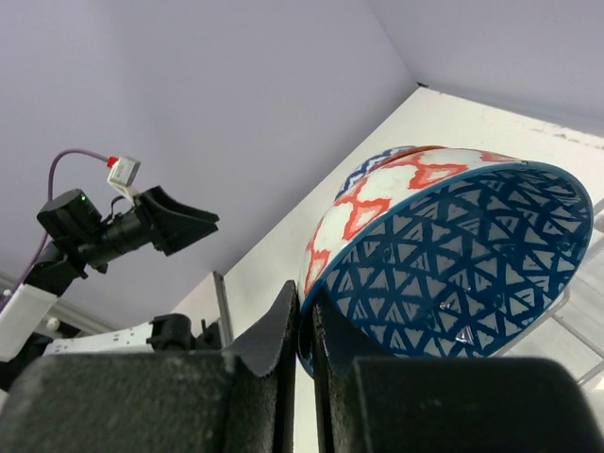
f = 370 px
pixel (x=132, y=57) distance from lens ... 74.2 cm.
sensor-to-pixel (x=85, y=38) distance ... 70.4 cm.
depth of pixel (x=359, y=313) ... 18.9 cm.
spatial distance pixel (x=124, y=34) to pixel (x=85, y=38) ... 7.0 cm.
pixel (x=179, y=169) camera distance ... 87.4 cm.
